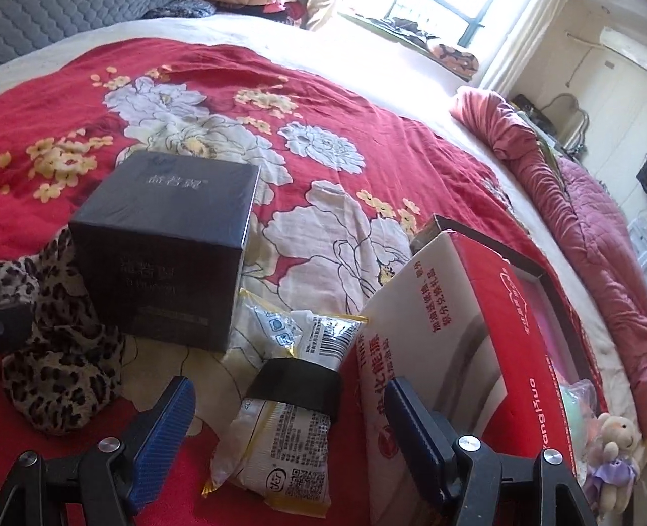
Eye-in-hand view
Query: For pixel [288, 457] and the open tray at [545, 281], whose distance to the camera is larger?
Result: the open tray at [545, 281]
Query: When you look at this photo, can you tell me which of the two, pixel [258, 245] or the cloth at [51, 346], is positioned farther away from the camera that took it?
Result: pixel [258, 245]
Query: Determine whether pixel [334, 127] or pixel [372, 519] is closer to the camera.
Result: pixel [372, 519]
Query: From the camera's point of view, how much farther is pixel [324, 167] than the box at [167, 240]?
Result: 8.1 in
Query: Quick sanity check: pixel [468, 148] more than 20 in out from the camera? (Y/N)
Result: Y
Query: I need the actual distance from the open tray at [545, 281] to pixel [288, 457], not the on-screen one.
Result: 15.5 in
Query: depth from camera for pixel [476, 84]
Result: 94.4 in
